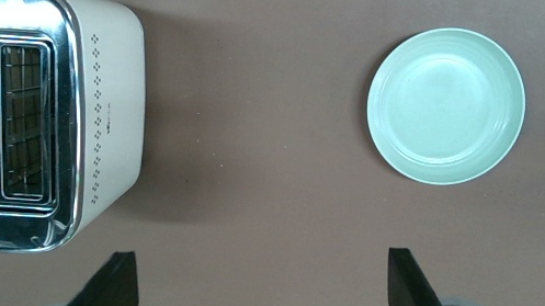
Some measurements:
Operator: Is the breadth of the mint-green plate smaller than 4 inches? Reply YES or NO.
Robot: NO.
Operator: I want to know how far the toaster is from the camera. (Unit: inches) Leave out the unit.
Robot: 14.4
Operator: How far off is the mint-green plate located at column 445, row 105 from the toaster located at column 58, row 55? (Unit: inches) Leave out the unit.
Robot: 17.4
